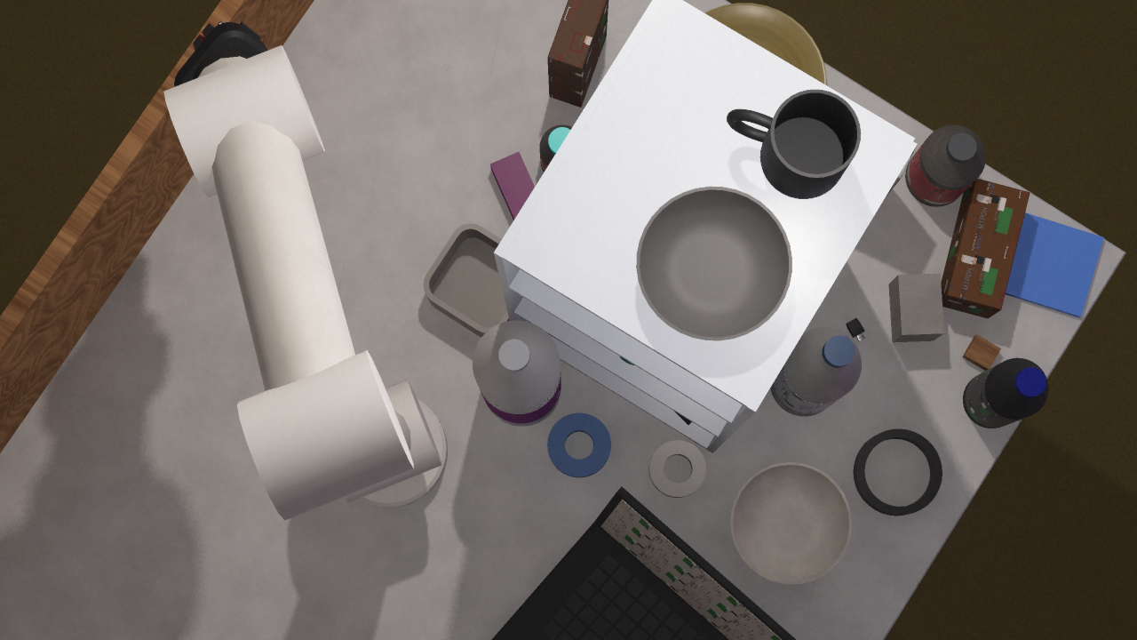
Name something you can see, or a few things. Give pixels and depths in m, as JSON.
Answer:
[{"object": "bottle", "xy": [817, 372], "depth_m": 1.997}]

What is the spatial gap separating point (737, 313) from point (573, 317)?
23.0 cm

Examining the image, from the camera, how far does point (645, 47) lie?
1.743 m

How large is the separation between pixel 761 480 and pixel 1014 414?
0.949ft

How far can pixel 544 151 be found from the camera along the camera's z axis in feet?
7.159

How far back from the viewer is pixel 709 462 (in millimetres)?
2215

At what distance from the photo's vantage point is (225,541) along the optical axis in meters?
2.204

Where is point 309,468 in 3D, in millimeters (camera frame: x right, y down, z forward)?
(-190, 109, 1464)

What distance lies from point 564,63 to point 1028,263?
0.575 m

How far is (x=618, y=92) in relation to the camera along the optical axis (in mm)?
1738

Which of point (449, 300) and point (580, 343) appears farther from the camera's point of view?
point (449, 300)

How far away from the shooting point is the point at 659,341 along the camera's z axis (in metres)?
1.709

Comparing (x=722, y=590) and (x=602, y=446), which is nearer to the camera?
(x=722, y=590)

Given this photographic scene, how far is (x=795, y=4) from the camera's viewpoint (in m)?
3.180

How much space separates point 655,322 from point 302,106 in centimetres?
35.1

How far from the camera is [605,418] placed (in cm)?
222.2

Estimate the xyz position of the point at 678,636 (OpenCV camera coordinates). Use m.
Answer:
(0.120, 0.345, 2.178)
